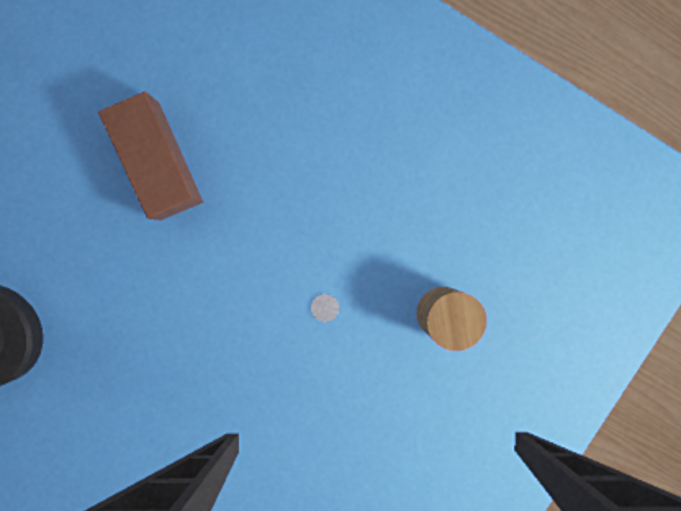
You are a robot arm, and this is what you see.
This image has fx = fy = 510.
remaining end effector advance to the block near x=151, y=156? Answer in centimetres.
25.4 centimetres
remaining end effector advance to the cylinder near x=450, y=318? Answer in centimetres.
24.4 centimetres
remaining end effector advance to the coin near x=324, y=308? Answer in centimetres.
29.5 centimetres
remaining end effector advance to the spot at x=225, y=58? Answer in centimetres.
28.8 centimetres
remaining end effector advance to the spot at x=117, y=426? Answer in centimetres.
29.6 centimetres
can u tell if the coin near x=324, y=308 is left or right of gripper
left
